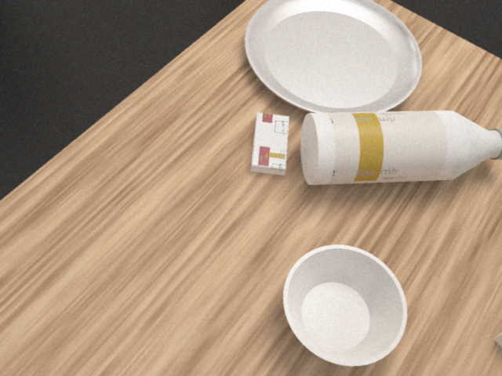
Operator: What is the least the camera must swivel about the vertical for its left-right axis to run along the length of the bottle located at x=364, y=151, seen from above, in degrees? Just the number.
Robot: 6
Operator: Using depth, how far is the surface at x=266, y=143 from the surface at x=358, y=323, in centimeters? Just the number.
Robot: 18.6
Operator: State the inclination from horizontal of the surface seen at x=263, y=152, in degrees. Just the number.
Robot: 0
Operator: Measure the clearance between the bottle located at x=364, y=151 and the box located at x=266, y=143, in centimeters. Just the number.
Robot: 1.3
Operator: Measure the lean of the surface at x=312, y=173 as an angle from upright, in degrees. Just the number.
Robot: 0
